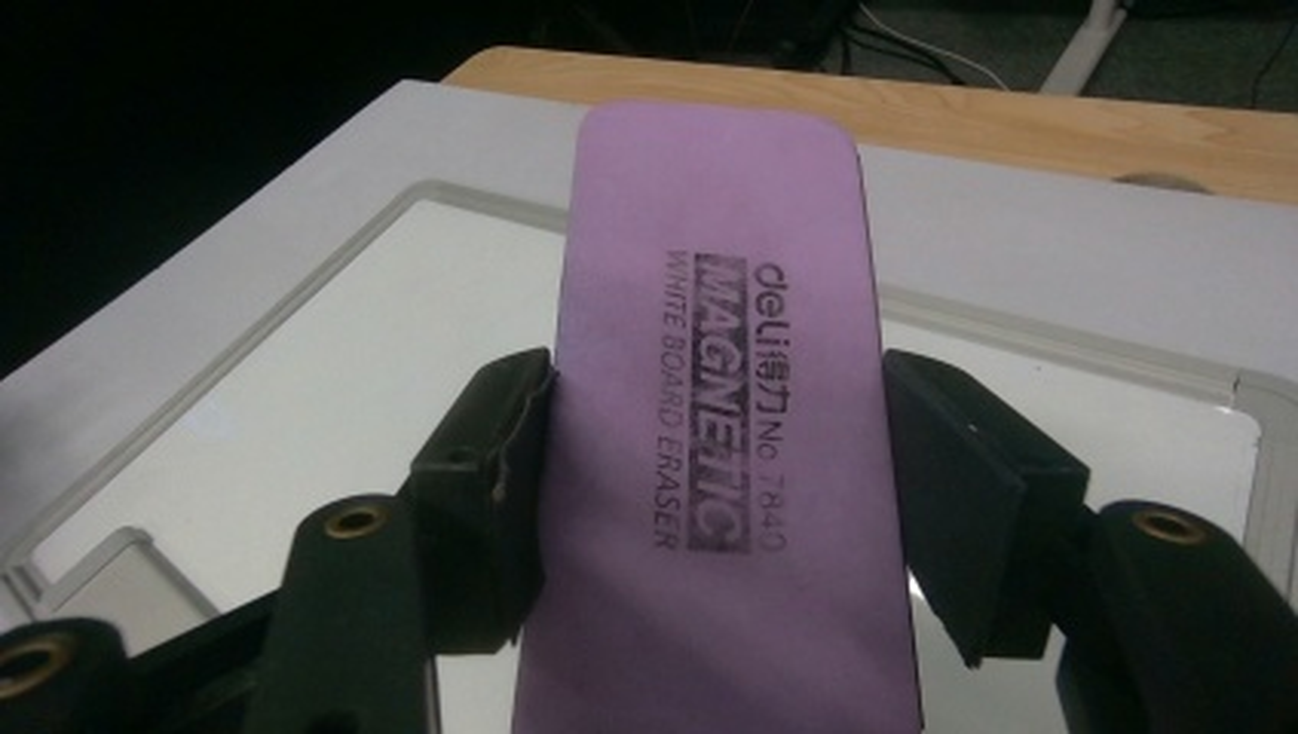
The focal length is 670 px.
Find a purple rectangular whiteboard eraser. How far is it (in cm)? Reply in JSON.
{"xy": [717, 622], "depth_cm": 8.2}
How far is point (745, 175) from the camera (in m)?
0.112
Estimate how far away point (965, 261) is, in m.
0.291
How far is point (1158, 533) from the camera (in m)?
0.063
